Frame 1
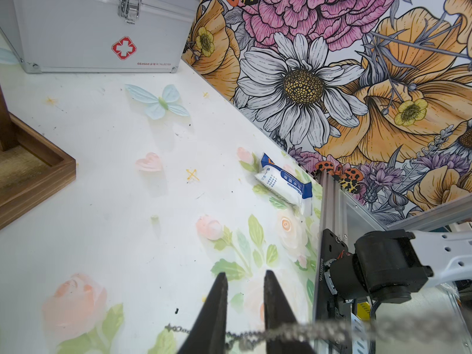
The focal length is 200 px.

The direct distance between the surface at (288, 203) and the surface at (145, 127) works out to 31.2 centimeters.
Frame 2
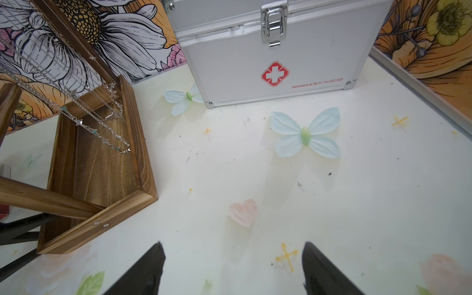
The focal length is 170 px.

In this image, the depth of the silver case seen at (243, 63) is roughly 24.9 centimeters.
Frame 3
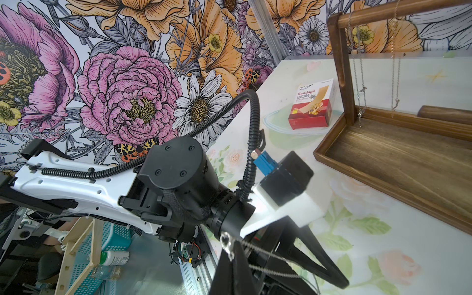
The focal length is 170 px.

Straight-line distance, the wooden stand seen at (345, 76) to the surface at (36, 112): 83.1 centimeters.
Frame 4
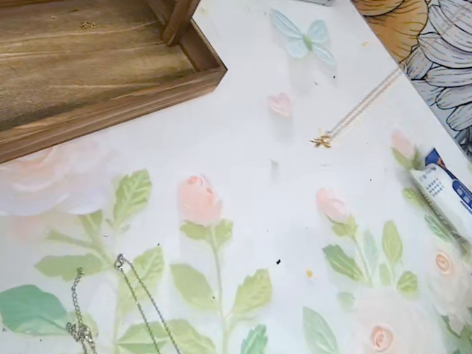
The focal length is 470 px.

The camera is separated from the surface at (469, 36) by 71.6 centimeters.
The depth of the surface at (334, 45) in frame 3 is 29.5 centimeters.
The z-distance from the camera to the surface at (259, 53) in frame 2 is 23.7 centimeters.
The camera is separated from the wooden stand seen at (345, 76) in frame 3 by 33.2 centimeters.
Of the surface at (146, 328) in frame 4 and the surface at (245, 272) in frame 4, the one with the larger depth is the surface at (245, 272) in frame 4.
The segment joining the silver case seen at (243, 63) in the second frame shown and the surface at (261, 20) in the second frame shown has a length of 5.5 centimeters.
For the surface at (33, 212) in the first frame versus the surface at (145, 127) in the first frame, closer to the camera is the surface at (33, 212) in the first frame.
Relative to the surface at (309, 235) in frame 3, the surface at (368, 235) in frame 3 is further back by 12.2 centimeters.
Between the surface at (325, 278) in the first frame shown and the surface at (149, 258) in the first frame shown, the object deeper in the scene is the surface at (325, 278) in the first frame shown.
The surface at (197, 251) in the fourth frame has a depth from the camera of 42.9 centimeters.
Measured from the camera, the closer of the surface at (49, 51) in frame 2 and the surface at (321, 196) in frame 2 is the surface at (321, 196) in frame 2.
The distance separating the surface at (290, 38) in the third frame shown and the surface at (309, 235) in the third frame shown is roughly 77.1 centimeters.
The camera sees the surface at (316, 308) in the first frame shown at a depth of 33.0 centimeters.
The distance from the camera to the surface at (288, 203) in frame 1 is 43.1 centimeters.
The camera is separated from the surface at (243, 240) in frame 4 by 45.4 centimeters.
